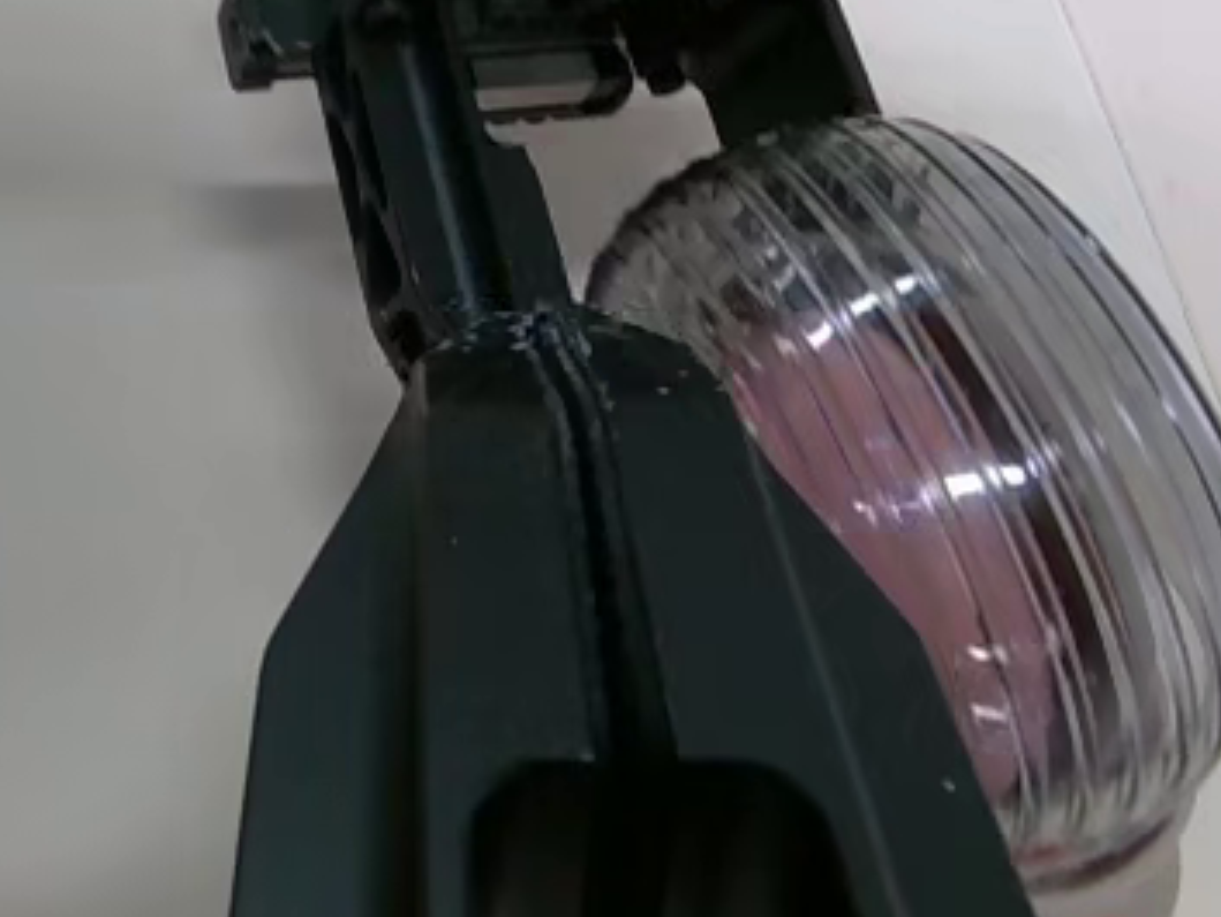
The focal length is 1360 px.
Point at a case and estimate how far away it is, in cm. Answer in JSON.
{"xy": [956, 465], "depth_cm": 11.0}
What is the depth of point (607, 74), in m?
0.174
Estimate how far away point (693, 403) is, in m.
0.077
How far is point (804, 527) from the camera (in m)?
0.071
